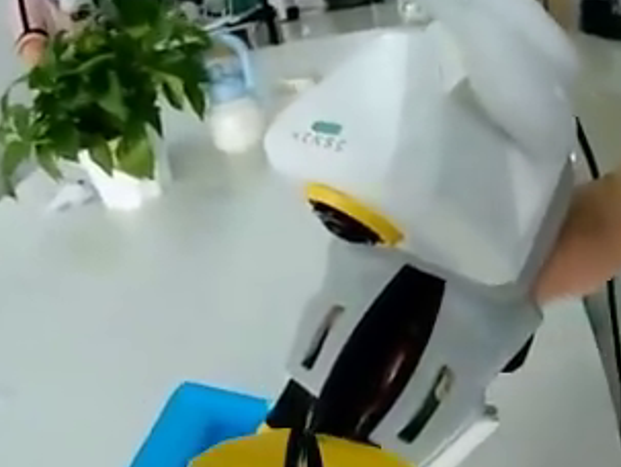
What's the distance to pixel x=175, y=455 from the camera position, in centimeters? 28.1
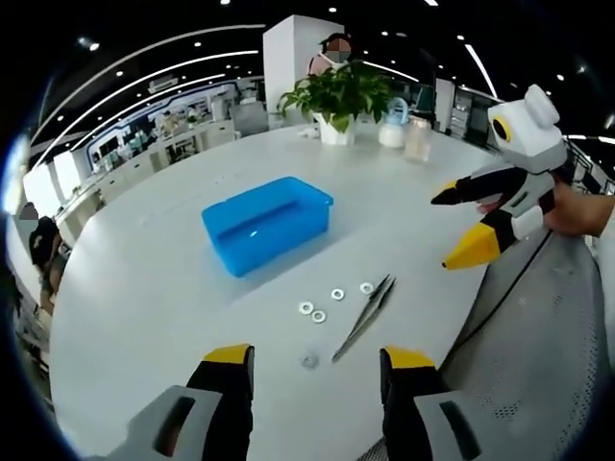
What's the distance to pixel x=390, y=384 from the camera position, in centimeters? 6.9
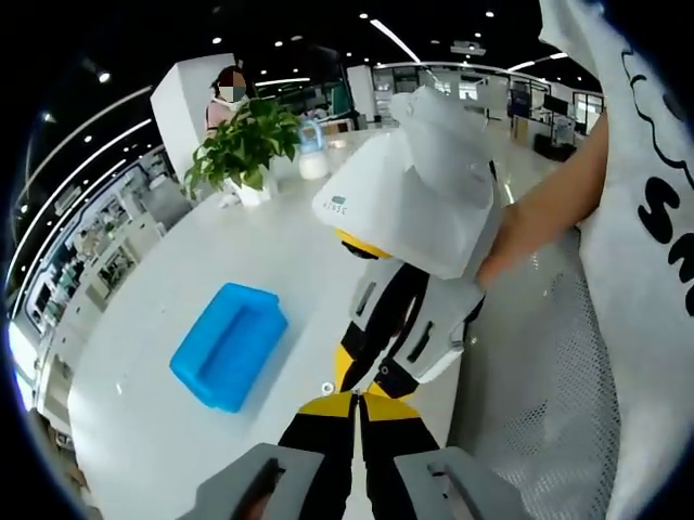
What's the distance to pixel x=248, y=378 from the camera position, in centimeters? 23.7
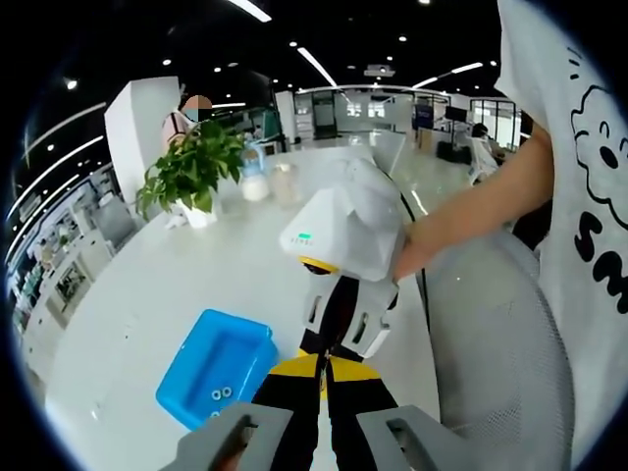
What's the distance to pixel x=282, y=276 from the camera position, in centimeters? 39.0
